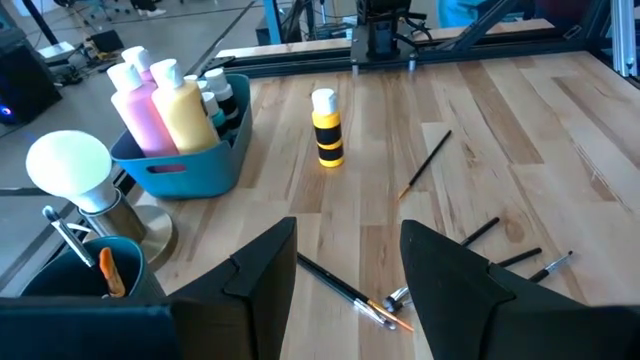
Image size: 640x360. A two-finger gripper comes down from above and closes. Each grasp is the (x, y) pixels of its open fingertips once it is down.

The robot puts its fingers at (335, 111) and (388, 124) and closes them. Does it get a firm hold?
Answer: No

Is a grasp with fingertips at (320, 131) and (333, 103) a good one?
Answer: Yes

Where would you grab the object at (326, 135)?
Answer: [[309, 125], [344, 109]]

